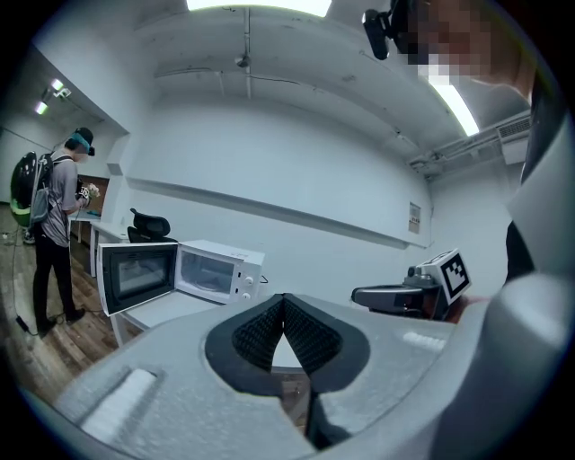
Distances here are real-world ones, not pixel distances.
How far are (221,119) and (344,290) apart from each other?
3132 mm

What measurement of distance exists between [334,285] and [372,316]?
6.842 feet

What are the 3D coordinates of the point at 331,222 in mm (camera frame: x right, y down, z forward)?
(649, -84, 1847)

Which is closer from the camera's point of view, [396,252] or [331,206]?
[331,206]

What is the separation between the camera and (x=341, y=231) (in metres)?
1.886

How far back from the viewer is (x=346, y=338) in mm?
45

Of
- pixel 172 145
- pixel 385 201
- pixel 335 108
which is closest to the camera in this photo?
pixel 172 145

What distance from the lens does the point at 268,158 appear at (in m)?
1.633

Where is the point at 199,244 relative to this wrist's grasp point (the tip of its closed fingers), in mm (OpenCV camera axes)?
(-475, 37, 558)

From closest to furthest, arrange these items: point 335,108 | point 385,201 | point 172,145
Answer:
point 172,145 < point 335,108 < point 385,201

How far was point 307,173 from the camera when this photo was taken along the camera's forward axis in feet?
5.590

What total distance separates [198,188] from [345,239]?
211.5 cm

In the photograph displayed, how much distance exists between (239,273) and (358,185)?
77.22 inches

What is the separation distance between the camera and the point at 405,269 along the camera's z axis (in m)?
2.102

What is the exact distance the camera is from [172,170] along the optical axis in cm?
143.9

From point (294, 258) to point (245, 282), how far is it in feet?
4.171

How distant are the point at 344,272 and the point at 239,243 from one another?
1.553 metres

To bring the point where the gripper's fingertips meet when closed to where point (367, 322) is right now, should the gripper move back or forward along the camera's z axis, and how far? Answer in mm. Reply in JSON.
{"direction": "back", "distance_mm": 59}

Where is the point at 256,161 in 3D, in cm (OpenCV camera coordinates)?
(-37.1, -85.5, 160.9)

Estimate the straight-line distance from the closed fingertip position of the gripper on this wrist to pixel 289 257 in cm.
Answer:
169.1

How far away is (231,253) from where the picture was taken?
642 mm

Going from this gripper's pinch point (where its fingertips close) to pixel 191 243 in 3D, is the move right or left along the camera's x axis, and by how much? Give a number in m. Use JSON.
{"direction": "left", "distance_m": 0.501}

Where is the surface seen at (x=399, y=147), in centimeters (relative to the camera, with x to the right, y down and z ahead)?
(210.9, -149.8, 186.5)

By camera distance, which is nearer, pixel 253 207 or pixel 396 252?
pixel 253 207

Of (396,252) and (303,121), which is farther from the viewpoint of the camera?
(396,252)

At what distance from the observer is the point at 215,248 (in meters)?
0.677

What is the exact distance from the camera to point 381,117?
145.4 centimetres
